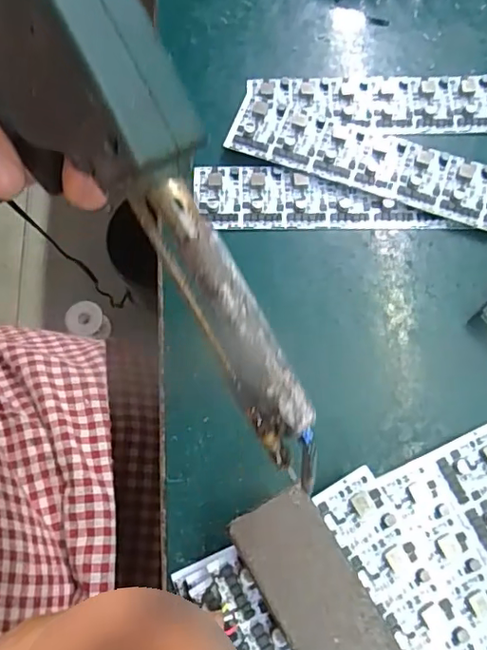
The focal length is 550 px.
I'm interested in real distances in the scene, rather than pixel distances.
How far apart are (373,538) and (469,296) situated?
137mm

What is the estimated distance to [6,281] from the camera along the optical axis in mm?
1069

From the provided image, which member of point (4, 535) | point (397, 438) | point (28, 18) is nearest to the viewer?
point (28, 18)

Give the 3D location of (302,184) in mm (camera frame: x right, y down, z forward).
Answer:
(33, -80, 308)

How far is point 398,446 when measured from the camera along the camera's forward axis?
0.27 metres

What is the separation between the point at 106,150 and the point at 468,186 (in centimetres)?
23.1

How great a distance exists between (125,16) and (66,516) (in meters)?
0.30

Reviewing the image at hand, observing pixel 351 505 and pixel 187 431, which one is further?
pixel 187 431

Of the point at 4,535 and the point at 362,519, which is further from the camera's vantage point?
the point at 4,535

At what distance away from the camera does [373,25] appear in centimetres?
34.8

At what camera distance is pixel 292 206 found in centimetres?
30.4

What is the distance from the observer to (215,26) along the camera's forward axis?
348mm

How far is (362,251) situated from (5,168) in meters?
0.19

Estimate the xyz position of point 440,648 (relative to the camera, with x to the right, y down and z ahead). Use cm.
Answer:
(7.8, 12.7, 22.3)

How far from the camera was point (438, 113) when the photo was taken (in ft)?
1.06

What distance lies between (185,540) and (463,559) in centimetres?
12.3

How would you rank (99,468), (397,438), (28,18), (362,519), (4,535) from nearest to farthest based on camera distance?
1. (28,18)
2. (362,519)
3. (397,438)
4. (4,535)
5. (99,468)

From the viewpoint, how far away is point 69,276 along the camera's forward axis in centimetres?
106.9

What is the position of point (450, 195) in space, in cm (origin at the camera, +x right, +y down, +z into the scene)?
(11.4, -7.2, 30.0)

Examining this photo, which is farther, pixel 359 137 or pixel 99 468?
pixel 99 468

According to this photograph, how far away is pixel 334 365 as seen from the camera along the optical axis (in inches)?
10.98

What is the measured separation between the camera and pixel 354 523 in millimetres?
236

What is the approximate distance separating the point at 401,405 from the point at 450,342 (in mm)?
44
